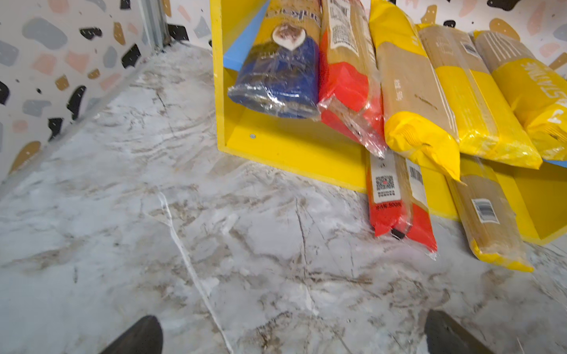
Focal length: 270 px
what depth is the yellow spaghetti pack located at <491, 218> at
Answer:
Looking through the camera, the yellow spaghetti pack located at <491, 218> is about 33.9cm away.
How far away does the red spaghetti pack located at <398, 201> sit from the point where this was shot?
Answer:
The range from the camera to the red spaghetti pack located at <398, 201> is 33.5cm.
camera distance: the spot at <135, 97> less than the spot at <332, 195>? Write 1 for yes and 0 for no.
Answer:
0
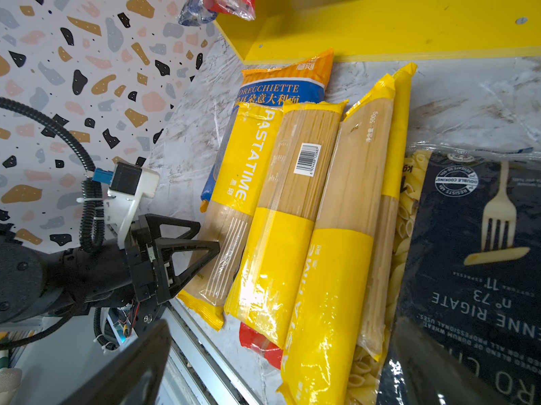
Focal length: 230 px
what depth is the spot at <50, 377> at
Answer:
Looking through the camera, the spot at <50, 377> is about 49.9cm away.
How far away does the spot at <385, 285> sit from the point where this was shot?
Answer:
The range from the camera to the spot at <385, 285> is 18.8cm.
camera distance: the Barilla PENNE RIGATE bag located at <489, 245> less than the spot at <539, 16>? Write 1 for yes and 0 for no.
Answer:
1
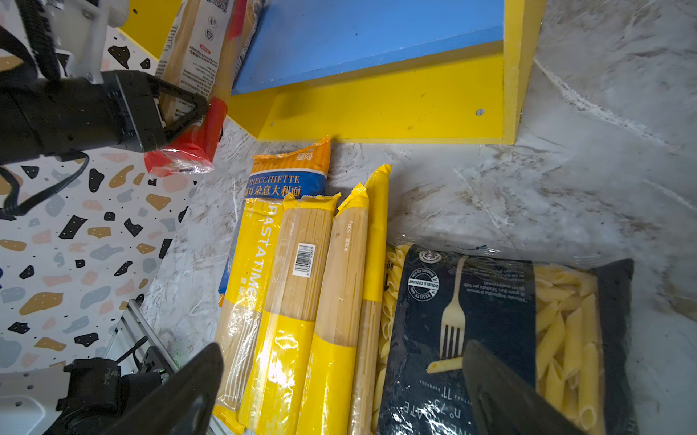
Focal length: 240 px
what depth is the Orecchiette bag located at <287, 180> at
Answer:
Looking through the camera, the Orecchiette bag located at <287, 180> is about 39.2cm away.
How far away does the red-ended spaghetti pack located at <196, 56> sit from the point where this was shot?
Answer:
The range from the camera to the red-ended spaghetti pack located at <196, 56> is 29.3cm.
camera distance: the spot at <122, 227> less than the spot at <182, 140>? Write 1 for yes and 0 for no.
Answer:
0
